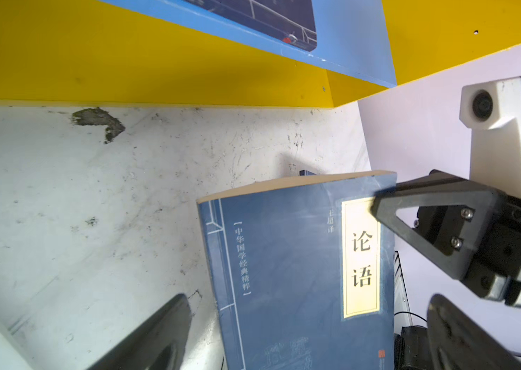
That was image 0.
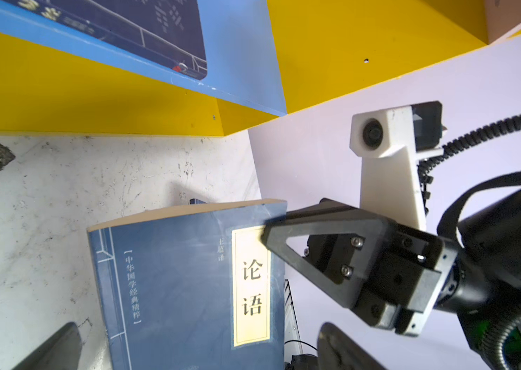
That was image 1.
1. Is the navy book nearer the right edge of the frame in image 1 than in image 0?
no
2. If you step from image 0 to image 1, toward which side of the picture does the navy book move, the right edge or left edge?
left edge
